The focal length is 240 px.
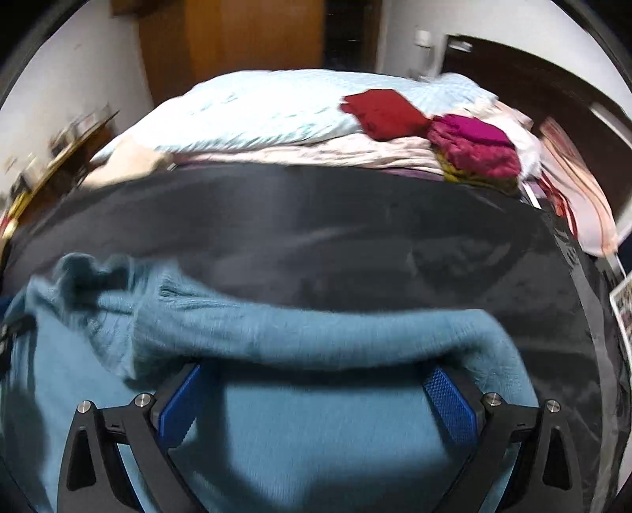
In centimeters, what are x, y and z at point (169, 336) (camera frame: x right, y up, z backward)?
(-6.3, -2.4, -8.5)

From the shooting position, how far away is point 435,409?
0.086 m

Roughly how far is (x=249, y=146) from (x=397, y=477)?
73.5 centimetres

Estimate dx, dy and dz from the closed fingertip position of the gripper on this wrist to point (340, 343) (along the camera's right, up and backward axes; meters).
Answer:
(0.006, 0.013, 0.046)

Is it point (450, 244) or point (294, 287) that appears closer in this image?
point (294, 287)

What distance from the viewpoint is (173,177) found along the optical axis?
195mm

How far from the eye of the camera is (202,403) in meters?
0.081

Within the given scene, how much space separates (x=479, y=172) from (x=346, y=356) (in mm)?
677

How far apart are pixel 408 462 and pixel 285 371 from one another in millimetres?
66

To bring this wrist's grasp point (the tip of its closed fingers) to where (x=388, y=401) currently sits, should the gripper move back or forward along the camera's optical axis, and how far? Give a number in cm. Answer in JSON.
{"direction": "back", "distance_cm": 3.9}

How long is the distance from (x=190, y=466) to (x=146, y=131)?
97.5 cm

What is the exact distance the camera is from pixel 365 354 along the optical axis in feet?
0.275

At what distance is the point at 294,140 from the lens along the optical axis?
0.602 metres

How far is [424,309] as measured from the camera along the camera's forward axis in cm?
12.9

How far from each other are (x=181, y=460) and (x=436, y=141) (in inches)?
32.72

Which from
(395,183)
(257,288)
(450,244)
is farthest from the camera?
(395,183)

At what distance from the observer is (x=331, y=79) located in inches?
38.99

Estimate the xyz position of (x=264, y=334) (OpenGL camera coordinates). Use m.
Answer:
(-0.020, -0.020, -0.085)

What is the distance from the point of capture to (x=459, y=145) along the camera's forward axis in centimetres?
49.6

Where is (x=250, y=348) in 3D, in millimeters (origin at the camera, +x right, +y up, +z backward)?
(-26, -26, -84)

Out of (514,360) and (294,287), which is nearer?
(514,360)

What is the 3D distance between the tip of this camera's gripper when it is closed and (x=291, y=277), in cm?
4.2

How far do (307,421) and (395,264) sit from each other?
103 millimetres

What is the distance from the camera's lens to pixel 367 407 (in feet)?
0.291

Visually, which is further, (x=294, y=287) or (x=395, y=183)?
(x=395, y=183)

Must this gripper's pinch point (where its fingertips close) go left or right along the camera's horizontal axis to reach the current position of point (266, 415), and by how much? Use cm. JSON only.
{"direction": "left", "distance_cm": 2.3}

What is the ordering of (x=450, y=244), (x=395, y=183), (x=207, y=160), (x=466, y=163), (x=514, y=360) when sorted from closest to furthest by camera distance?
1. (x=514, y=360)
2. (x=450, y=244)
3. (x=395, y=183)
4. (x=466, y=163)
5. (x=207, y=160)
